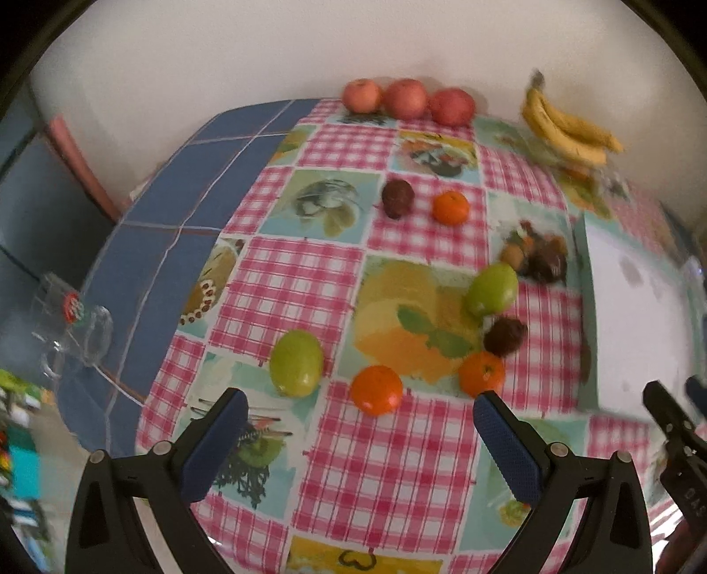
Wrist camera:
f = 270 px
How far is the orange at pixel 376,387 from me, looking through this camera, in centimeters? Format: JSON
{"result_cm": 17.5}
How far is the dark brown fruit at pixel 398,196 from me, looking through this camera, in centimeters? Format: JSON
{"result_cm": 24.9}
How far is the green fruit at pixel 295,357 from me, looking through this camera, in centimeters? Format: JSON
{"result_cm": 18.1}
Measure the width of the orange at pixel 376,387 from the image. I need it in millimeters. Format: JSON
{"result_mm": 36}
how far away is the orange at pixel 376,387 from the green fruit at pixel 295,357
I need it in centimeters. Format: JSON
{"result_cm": 5.8}
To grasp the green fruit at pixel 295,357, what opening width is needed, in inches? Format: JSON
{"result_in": 1.5}
